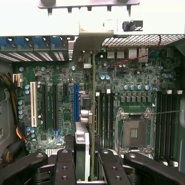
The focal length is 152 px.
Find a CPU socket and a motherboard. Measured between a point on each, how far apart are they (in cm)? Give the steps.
CPU socket: at (135, 133), depth ≈ 30.0 cm
Motherboard: at (61, 127), depth ≈ 29.8 cm
Difference across the image ≈ 14.6 cm
Depth difference = 30.0 − 29.8 = 0.2 cm
Total distance = √(difference across the image² + depth difference²) = √(14.6² + 0.2²) = 14.6 cm
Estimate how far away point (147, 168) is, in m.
0.09
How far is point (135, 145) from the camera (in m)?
0.30
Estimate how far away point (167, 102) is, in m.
0.29
